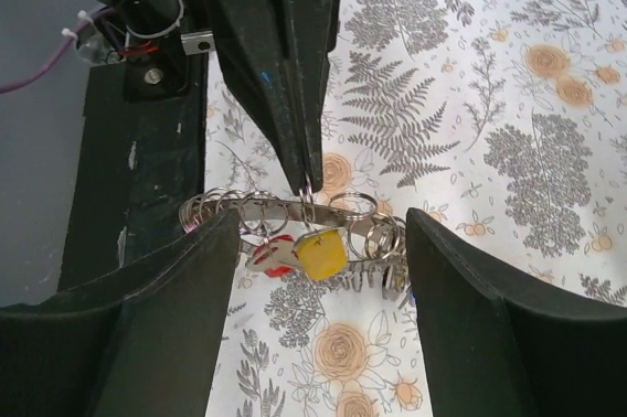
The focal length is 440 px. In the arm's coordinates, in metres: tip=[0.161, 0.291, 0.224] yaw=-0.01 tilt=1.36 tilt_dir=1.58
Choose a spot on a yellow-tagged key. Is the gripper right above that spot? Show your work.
Yellow-tagged key: pixel (320, 249)
Spot straight below the gripper: (334, 267)
Gap right in the image ≈ -0.006 m
Gap up in the image ≈ 0.007 m
Image right, in the arm's axes = (cos(yaw), sin(yaw)) = (cos(-0.01), sin(-0.01)) = (1.000, -0.010)
Image up, in the arm's axes = (-sin(yaw), cos(yaw)) = (0.010, 1.000)
Move = gap right × image right + gap up × image up = -0.006 × (1.000, -0.010) + 0.007 × (0.010, 1.000) = (-0.006, 0.007) m
Goal = tip + move = (0.161, 0.291) + (-0.006, 0.007) = (0.155, 0.298) m
Length of the move = √((-0.006)² + 0.007²) = 0.009 m
Lined up (within 0.02 m)? 0.009 < 0.02, so yes
